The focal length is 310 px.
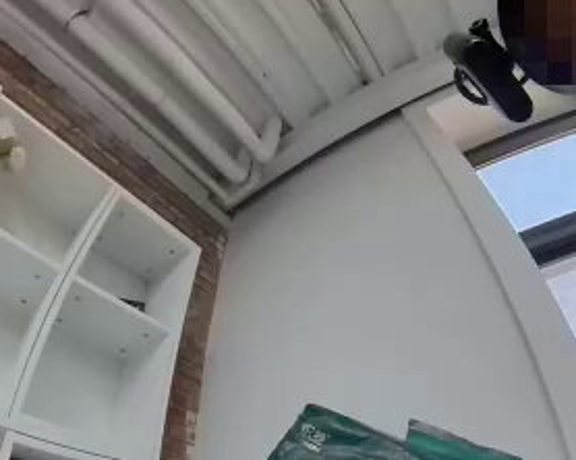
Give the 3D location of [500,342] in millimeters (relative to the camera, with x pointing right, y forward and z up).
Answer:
(488, 585, -230)

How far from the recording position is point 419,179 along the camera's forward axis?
3.901 feet

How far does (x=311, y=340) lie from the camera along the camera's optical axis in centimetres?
95.1

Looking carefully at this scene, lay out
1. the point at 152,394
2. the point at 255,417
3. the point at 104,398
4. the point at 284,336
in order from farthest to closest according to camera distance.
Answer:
the point at 284,336 → the point at 255,417 → the point at 104,398 → the point at 152,394

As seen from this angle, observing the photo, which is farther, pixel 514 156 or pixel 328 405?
pixel 514 156

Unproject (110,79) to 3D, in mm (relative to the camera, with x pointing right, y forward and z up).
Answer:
(-793, 1395, 720)

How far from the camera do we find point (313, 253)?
4.150 ft

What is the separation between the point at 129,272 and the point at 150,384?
1.644 feet

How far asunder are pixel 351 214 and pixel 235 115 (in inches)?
26.90

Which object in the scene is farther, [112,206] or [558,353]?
[112,206]

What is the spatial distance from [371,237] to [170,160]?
1.133 metres

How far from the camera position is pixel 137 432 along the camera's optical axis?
1.953 feet

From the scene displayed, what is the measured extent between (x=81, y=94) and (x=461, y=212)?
1686 millimetres

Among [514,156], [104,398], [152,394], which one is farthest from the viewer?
[514,156]

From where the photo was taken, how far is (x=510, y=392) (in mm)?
495

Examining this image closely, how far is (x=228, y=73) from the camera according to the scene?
1.775m

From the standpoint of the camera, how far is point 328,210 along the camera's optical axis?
4.676 feet

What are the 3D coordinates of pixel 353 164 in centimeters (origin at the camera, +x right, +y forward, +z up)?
(31.3, 158.3, 32.9)

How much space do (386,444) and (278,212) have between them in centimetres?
156.8

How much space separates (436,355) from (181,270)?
0.800 metres

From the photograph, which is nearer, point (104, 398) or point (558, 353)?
point (558, 353)

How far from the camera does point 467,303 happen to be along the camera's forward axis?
28.06 inches

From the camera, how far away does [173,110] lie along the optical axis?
56.38 inches
